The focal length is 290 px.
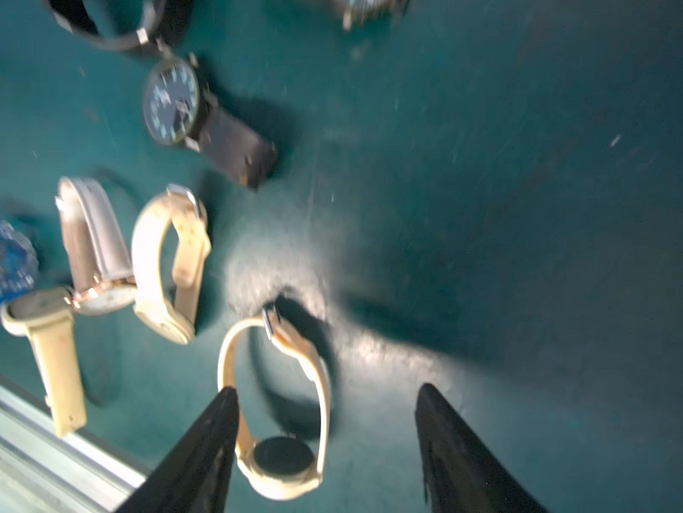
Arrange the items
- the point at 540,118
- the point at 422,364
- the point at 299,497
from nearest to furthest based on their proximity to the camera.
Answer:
the point at 540,118, the point at 422,364, the point at 299,497

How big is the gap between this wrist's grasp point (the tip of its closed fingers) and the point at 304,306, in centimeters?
5.9

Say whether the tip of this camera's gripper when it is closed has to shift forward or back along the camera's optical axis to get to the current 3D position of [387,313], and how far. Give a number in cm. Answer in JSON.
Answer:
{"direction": "forward", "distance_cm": 4.5}

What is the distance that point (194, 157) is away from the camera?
150 mm

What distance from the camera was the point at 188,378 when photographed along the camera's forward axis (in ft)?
0.552

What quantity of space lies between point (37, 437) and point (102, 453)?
6.4 cm

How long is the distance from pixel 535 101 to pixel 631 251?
0.067m

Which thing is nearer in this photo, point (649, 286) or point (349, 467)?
point (649, 286)

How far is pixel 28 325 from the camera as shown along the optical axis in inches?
5.65

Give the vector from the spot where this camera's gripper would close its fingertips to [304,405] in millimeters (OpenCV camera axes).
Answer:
(-14, 27, 59)

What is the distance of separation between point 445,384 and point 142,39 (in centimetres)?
20.9

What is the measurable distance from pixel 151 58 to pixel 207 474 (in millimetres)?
185

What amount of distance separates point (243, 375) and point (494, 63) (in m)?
0.185

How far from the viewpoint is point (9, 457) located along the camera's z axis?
0.211 meters

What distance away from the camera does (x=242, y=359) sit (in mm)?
160

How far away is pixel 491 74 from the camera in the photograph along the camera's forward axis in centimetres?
12.1

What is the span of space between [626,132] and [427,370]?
0.118 m

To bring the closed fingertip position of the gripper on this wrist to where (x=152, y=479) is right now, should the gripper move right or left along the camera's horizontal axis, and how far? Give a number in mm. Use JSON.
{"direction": "left", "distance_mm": 35}

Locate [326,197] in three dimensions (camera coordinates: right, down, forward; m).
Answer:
(-0.008, -0.027, 0.140)

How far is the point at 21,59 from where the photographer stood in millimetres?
163

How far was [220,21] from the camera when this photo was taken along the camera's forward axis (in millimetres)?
138

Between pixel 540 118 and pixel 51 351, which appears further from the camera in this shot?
pixel 51 351

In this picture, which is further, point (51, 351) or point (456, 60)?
point (51, 351)

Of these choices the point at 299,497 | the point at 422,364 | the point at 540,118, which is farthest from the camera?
the point at 299,497

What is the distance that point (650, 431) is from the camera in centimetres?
12.9

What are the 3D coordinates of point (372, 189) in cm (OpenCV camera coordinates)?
(1.4, -3.0, 13.5)

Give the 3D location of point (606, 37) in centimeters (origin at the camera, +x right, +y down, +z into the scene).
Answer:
(9.9, -7.7, 11.3)
